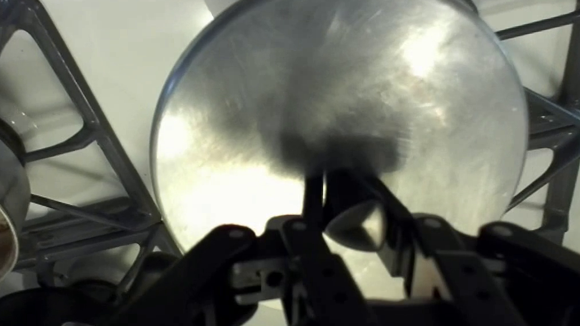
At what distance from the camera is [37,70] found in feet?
1.09

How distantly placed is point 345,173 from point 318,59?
43mm

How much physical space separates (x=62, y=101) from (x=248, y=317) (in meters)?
0.31

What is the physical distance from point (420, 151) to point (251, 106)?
6.7 cm

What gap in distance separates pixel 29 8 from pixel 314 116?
24.6 centimetres

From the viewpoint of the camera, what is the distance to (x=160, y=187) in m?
0.16

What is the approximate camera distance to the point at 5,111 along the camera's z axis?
0.35 meters

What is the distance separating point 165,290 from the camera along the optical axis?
98 mm

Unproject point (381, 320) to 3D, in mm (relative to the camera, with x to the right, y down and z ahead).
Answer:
(19, 34, 92)

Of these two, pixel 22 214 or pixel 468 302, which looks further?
pixel 22 214

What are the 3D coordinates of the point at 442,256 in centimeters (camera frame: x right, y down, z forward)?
(3.7, 2.3, 10.6)

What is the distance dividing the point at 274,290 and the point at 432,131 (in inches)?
3.33

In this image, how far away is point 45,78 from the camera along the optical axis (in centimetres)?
33.9

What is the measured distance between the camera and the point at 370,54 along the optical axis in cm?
14.6

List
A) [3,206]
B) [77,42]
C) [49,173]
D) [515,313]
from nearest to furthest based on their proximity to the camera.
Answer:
[515,313]
[3,206]
[77,42]
[49,173]

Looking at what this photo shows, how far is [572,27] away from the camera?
0.35 meters

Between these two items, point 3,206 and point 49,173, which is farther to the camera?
point 49,173

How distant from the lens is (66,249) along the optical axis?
0.41 m

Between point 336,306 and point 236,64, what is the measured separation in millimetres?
89

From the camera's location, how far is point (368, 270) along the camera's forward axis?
0.17m

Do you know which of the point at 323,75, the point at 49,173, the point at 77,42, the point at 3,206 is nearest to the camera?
the point at 323,75

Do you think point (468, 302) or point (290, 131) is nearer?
point (468, 302)

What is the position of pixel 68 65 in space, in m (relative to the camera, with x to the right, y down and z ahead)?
(-0.167, -0.074, 0.309)
